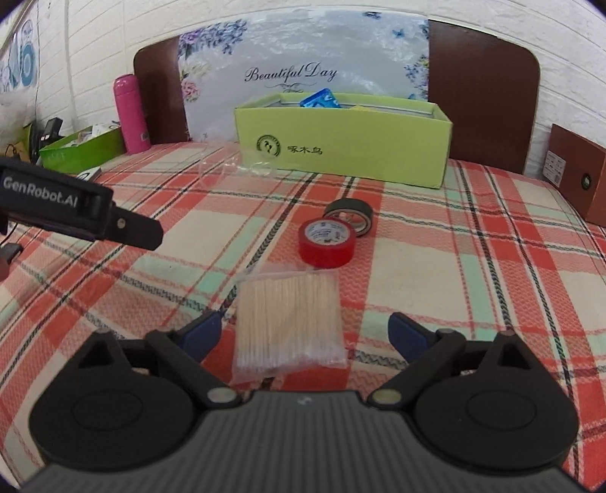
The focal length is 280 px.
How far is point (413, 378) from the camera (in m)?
0.063
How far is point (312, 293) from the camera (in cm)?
18.9
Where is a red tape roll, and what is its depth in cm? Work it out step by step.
Location: (327, 242)
Opposite edges: (299, 243), (354, 243)
Size in the image = 354 − 299 = 55 px
Actual size ≈ 4.3 cm
Distance from the camera = focal length × actual size / size in the image = 280 × 4.3 / 55 = 21.9 cm
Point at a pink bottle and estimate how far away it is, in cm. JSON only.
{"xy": [127, 94], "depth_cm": 46.6}
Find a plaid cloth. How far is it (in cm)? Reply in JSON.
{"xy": [491, 252], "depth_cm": 22.7}
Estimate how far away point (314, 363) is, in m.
0.148
